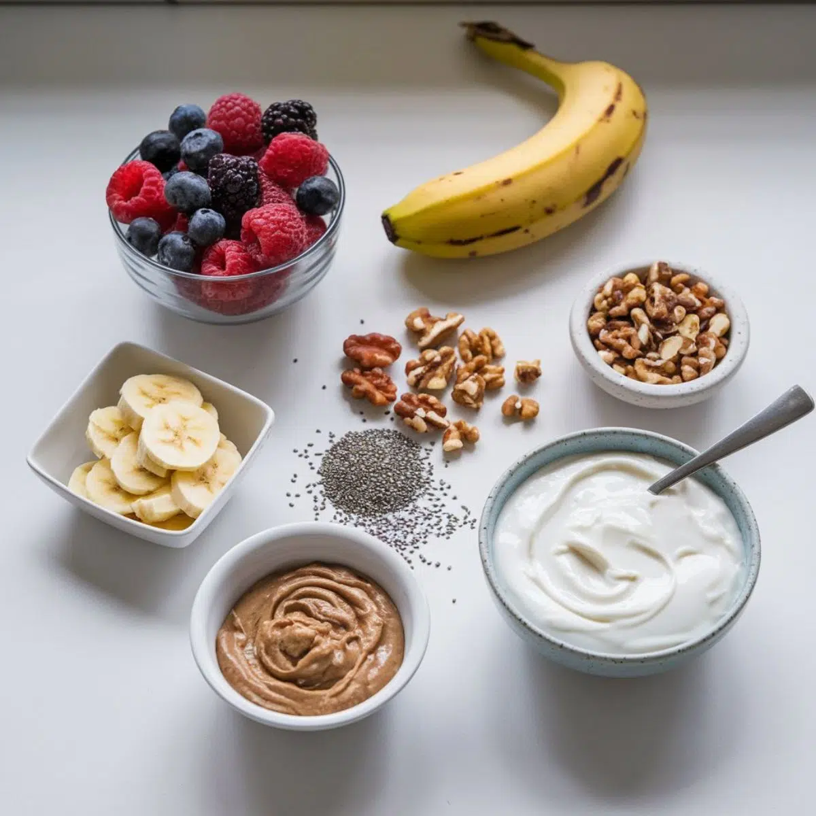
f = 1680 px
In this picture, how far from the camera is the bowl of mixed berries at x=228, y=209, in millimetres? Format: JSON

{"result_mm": 728}

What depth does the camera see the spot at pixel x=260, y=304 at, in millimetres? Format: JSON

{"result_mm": 754}

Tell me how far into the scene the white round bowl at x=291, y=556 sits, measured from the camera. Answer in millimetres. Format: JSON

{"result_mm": 679}

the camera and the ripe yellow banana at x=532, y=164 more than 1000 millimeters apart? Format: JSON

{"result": false}

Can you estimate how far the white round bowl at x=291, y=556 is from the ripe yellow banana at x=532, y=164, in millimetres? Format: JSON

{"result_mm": 230}

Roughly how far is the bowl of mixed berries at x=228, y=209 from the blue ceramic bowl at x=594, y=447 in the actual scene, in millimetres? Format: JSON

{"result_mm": 190}

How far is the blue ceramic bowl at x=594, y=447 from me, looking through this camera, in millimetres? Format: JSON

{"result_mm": 685}

